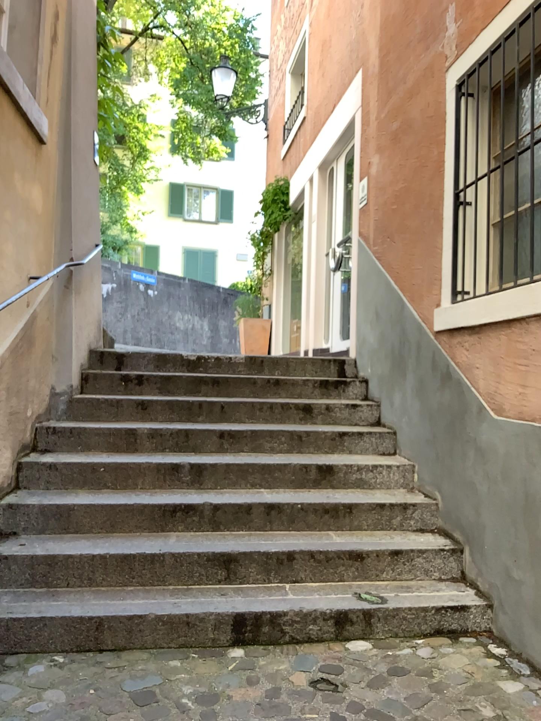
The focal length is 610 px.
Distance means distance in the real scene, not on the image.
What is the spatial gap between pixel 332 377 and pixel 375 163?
1.70m

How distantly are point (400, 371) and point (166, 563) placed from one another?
1947 mm

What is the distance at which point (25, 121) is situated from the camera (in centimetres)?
322

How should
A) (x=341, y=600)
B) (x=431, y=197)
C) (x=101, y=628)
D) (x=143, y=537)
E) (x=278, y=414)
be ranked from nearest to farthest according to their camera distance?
(x=101, y=628)
(x=341, y=600)
(x=143, y=537)
(x=431, y=197)
(x=278, y=414)

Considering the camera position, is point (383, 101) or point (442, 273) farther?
point (383, 101)

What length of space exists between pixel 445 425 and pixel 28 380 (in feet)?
7.57

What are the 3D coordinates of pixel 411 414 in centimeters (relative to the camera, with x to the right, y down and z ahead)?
(87, 34, 375)

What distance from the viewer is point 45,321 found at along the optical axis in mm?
3561

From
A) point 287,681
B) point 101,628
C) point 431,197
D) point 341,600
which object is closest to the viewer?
point 287,681

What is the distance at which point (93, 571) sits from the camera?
2.76 metres

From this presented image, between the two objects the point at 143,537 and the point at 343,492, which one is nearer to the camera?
the point at 143,537

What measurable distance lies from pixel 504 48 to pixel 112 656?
328 centimetres

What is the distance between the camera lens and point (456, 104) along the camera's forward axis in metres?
3.32

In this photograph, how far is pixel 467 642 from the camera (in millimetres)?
2576

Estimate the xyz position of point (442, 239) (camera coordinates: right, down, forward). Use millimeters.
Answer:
(960, -670, 3406)

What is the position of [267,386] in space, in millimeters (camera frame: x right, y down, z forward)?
(-30, 205, 4512)

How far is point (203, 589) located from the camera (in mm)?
2740

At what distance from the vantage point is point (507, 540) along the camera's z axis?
2615 millimetres

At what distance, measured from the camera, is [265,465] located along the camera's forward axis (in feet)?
11.9

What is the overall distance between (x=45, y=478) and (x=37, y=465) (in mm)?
118

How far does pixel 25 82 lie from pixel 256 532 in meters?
2.82

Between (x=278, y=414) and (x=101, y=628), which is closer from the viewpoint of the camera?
(x=101, y=628)

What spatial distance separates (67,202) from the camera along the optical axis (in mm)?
3938
